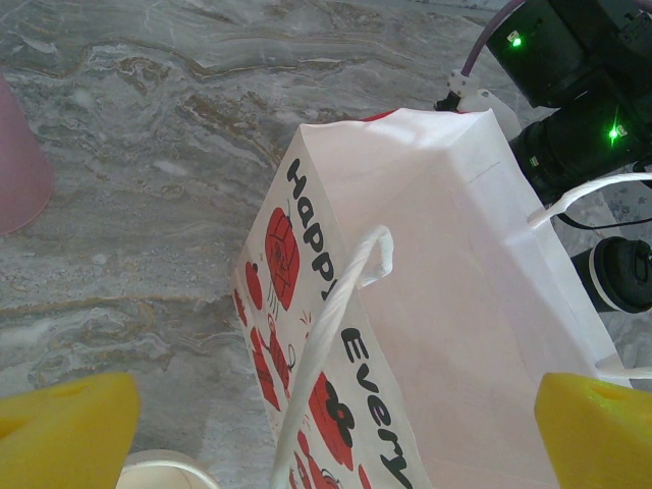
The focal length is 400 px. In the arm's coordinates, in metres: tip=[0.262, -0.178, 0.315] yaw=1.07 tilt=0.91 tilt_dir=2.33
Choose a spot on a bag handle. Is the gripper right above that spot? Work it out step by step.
Bag handle: pixel (324, 330)
Going straight down, the gripper lands at: (211, 408)
Gap right in the image ≈ 0.011 m
Gap up in the image ≈ 0.023 m
Image right, in the arm's axes = (cos(yaw), sin(yaw)) = (cos(1.07), sin(1.07)) = (0.480, 0.877)
Image up, in the arm's axes = (-sin(yaw), cos(yaw)) = (-0.877, 0.480)
Move = gap right × image right + gap up × image up = 0.011 × (0.480, 0.877) + 0.023 × (-0.877, 0.480) = (-0.015, 0.021) m
Target = tip + move = (0.262, -0.178) + (-0.015, 0.021) = (0.247, -0.157) m
Distance to move = √((-0.015)² + 0.021²) = 0.026 m
Lined up (within 0.02 m)? 0.026 ≥ 0.02, so no
